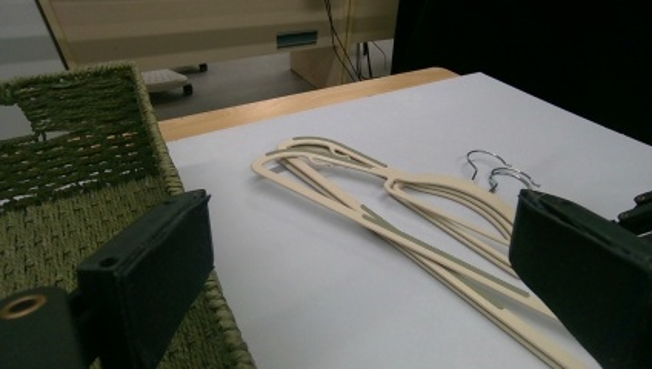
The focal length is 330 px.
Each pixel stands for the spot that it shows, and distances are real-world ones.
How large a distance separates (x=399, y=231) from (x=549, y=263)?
0.24 meters

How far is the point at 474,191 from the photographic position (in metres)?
0.37

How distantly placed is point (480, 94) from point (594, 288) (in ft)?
1.96

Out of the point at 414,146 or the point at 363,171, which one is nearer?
the point at 363,171

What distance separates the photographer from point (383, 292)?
26.9 centimetres

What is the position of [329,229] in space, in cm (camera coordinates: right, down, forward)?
(0.3, 4.3, 31.8)

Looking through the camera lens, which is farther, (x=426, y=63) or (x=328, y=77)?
(x=328, y=77)

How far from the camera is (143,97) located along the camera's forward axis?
9.72 inches

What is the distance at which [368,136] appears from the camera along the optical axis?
45.6 cm

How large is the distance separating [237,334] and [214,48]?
58.03 inches

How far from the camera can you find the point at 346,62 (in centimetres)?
176.3

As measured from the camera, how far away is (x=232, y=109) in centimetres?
53.1

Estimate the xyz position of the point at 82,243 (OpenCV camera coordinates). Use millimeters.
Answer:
(-205, 50, 278)

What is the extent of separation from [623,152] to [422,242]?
1.250 feet

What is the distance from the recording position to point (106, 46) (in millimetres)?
1186

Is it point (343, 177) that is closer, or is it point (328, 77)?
point (343, 177)

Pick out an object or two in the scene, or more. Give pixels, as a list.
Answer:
- hangers (431, 191)

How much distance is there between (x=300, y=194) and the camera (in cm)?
35.0
